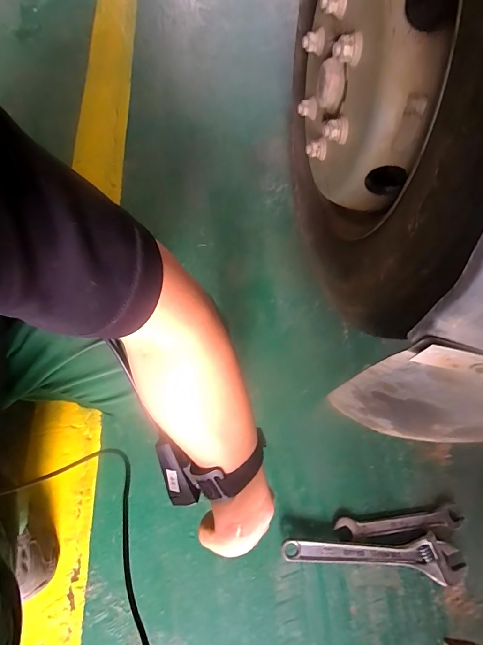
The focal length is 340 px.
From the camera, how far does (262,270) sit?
2.404ft

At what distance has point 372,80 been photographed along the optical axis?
1.209 feet

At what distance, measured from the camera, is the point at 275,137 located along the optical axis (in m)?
0.868

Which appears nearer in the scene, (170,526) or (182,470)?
(182,470)

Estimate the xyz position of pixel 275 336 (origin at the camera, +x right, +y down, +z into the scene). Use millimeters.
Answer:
(67, 29, 680)

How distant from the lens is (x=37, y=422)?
614 mm

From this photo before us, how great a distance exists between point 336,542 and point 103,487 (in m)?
0.397

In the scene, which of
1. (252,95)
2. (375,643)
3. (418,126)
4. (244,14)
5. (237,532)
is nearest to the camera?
(237,532)

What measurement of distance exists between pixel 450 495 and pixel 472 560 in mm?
97

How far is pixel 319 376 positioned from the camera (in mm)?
655

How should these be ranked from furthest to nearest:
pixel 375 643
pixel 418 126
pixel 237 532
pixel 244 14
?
pixel 244 14 → pixel 375 643 → pixel 418 126 → pixel 237 532

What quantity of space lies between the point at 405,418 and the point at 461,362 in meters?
0.175

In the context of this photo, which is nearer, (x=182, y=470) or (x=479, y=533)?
(x=182, y=470)

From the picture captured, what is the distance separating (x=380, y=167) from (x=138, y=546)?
64.9 centimetres

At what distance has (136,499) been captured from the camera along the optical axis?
568 mm

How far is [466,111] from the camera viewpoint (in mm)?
247

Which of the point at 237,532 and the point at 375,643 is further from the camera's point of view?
the point at 375,643

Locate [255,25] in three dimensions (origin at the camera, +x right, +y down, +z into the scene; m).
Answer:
(0.042, -0.874, 1.003)

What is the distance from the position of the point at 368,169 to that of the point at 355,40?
129 mm

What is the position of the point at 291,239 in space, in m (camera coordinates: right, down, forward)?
(0.111, -0.185, 0.759)

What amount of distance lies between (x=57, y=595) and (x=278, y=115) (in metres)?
1.099

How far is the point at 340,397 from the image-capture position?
41.5cm

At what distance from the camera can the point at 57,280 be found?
17.1 centimetres
